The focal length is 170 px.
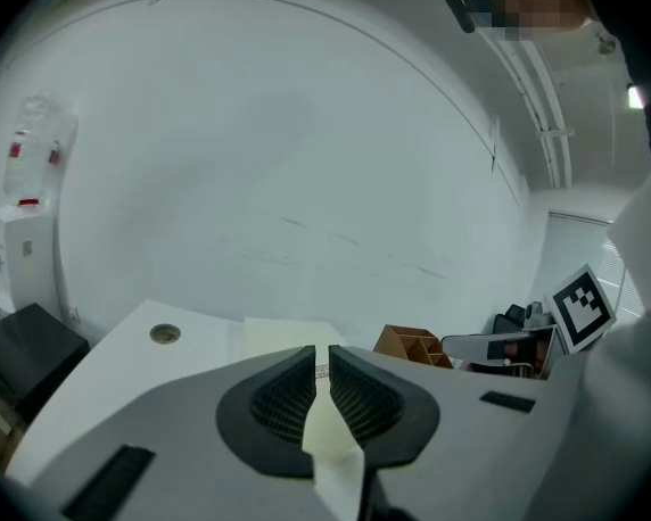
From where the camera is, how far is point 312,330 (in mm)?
433

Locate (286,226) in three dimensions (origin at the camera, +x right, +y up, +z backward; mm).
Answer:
(-141, 121, -603)

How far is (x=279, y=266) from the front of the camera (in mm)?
628

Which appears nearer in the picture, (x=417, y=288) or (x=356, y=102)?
(x=356, y=102)

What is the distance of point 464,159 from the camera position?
802 mm

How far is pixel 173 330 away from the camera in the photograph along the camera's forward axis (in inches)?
11.68

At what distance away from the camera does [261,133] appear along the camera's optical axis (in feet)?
1.623

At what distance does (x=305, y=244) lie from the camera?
0.639 m

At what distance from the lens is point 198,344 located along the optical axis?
306mm

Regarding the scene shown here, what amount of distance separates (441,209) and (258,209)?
2.949 feet

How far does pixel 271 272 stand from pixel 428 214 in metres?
0.800

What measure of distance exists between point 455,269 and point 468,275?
0.212 metres

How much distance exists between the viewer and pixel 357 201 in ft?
2.171

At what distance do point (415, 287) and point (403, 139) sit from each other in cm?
75.2

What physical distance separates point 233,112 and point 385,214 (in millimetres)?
711

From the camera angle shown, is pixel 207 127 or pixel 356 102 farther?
pixel 356 102

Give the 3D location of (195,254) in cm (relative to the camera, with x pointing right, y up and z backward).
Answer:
(-46.0, 2.2, -52.3)

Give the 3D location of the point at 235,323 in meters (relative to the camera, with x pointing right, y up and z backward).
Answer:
(-0.258, -0.181, -0.441)

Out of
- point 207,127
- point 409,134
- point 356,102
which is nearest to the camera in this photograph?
point 207,127

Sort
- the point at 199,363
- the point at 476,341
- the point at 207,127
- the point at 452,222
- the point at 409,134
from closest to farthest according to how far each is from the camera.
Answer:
the point at 476,341 < the point at 199,363 < the point at 207,127 < the point at 409,134 < the point at 452,222

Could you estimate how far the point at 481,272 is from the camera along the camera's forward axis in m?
1.109

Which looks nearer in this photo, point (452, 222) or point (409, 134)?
point (409, 134)

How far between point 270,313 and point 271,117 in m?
0.739
